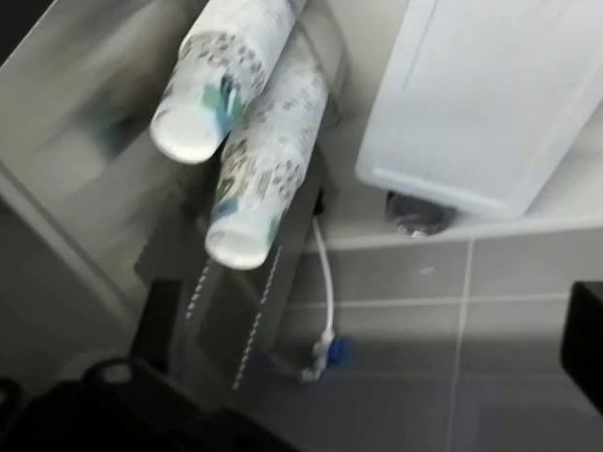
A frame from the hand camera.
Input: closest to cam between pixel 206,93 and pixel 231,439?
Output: Pixel 231,439
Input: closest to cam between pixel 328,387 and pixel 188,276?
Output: Pixel 188,276
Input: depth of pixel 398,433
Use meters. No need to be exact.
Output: 0.80 metres
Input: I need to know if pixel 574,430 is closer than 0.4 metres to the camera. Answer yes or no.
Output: No
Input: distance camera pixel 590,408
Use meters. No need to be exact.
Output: 0.74 metres
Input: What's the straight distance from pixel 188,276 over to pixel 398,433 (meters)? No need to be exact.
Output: 0.30 metres
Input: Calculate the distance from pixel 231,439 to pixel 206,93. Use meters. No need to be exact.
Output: 0.55 metres
